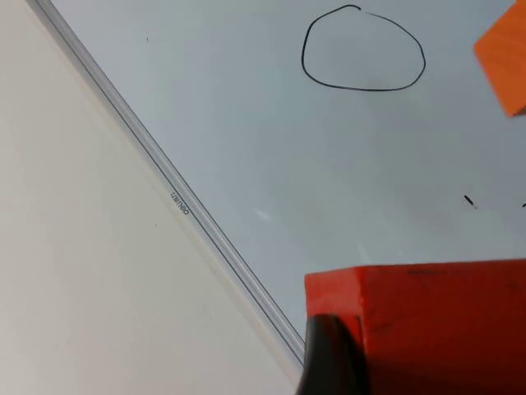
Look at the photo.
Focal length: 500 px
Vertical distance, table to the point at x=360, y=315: 10.4 inches
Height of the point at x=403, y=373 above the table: 10.4 inches
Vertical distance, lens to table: 14.7 inches
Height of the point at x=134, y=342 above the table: 0.0 inches
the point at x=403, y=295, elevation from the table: 10.4 inches
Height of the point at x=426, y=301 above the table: 10.4 inches
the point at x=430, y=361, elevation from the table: 10.4 inches
